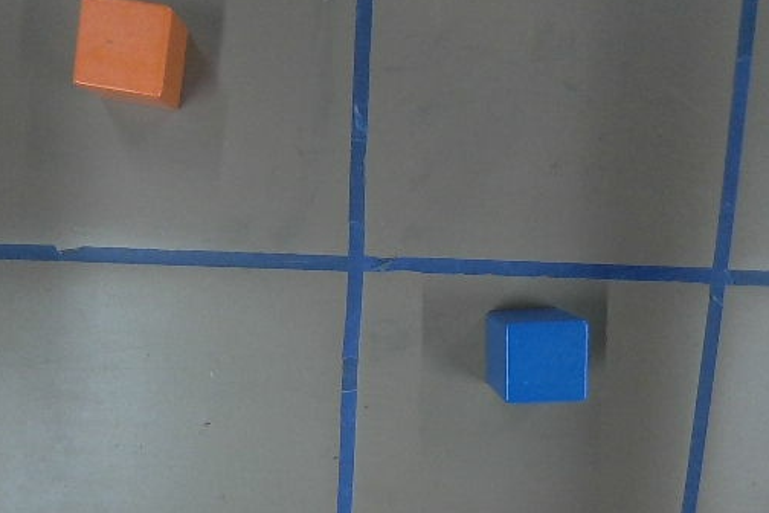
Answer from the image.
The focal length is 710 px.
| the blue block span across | 6.6 cm |
